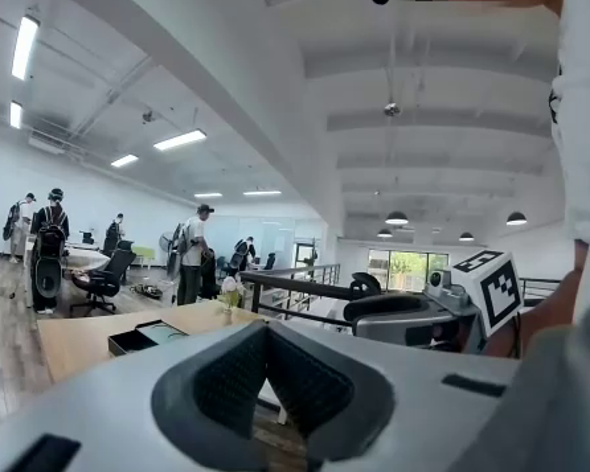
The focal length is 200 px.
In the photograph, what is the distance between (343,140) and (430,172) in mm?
2550

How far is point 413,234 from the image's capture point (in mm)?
5726

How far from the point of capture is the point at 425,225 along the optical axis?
5.781 m

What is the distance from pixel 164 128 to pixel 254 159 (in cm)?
236.4

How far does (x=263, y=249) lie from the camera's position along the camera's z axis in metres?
5.613

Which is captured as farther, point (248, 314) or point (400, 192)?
point (400, 192)

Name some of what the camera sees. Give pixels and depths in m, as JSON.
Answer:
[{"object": "box", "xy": [142, 340], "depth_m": 0.589}]

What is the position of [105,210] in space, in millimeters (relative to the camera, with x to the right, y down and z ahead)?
(-5258, -660, 4053)

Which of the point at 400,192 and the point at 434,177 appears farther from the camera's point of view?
the point at 400,192

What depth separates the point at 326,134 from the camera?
3.682m

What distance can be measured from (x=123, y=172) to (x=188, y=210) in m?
2.595

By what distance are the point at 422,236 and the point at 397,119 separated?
3813 millimetres

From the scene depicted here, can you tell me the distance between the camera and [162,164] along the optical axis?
5.162m

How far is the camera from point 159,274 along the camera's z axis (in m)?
4.891

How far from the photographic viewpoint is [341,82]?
2.505m

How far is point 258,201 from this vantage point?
6033 millimetres

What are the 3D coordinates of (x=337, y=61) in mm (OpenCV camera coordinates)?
(648, -2240, 2094)

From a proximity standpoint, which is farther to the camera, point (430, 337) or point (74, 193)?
point (74, 193)
